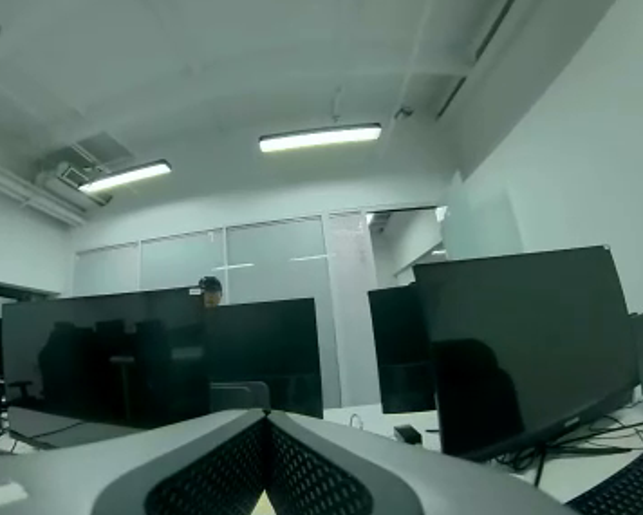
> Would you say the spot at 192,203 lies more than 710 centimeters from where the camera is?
Nope.
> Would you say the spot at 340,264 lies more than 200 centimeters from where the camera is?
Yep.
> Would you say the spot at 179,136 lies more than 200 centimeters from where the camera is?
Yep.
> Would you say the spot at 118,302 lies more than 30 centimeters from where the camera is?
Yep.
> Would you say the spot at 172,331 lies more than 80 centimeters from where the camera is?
Nope.
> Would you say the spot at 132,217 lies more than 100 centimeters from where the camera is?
Yep.
